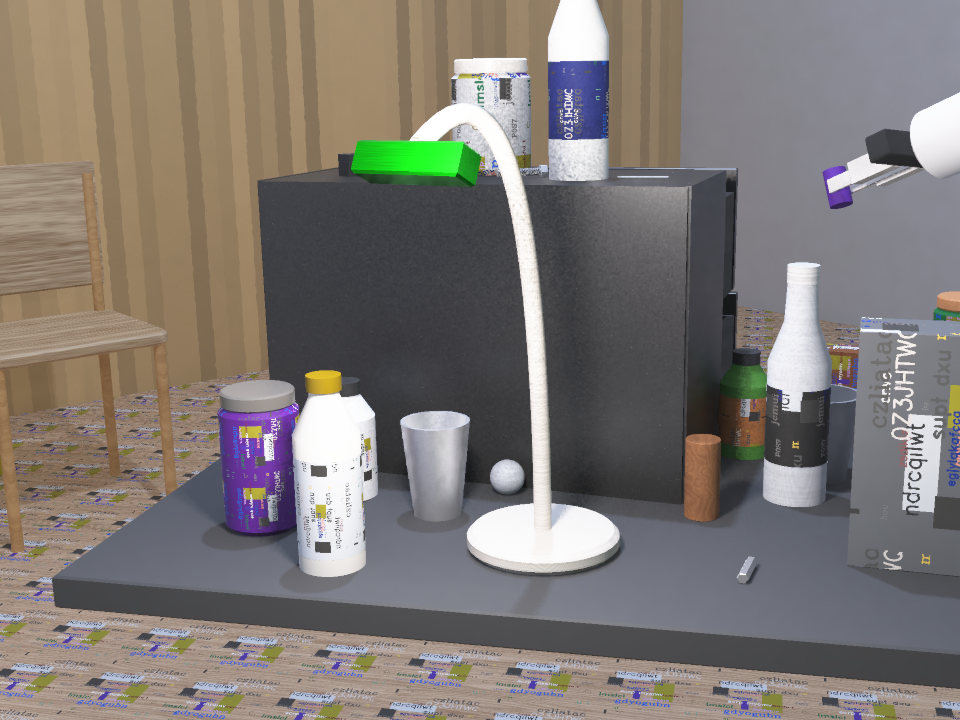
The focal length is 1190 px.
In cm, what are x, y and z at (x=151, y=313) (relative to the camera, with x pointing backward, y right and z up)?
(-410.8, -113.2, 16.0)

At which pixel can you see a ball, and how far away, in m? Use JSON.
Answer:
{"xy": [507, 476], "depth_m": 1.183}

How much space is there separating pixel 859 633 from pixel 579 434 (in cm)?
37.1

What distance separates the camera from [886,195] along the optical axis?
187.44 inches

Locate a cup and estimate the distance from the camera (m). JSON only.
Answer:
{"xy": [436, 462], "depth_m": 1.112}

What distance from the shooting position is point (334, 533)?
1.002 m

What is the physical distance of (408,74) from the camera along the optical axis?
4586 mm

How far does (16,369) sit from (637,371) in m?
3.172

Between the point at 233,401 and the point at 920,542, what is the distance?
60.4 centimetres

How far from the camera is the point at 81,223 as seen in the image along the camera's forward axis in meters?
3.092

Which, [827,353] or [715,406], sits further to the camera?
[715,406]

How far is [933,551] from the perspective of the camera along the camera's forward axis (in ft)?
3.237

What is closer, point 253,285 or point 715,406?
point 715,406

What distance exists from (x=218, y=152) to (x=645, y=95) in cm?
211.4

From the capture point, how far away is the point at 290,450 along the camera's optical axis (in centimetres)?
109.5

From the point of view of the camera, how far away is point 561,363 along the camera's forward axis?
1.174 metres

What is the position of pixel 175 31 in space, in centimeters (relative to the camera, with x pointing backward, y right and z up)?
(-399.1, -101.9, 109.9)

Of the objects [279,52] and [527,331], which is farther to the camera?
[279,52]

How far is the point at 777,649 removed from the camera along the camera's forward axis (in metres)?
0.890
